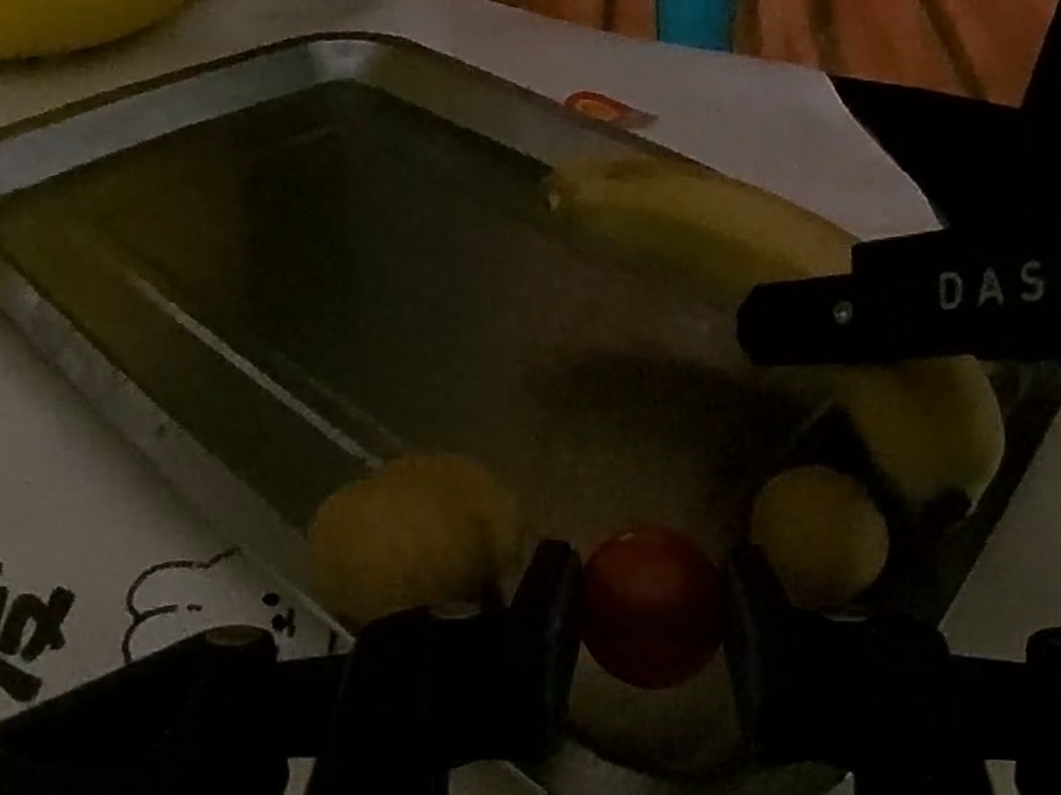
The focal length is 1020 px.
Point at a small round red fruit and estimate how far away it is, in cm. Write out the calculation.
Pixel: (651, 589)
Edge pixels: (648, 689), (656, 528)
Apparent size = sqrt((656 - 648)**2 + (689 - 528)**2) = 161 px
Physical size ~ 2.4 cm
Depth = focal length * physical size / apparent size = 1020 * 2.4 / 161 = 15.2 cm
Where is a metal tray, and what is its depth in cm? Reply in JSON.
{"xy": [295, 263], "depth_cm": 26.8}
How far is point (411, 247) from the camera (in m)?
0.286
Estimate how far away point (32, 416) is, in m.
0.197
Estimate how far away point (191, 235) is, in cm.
27.1
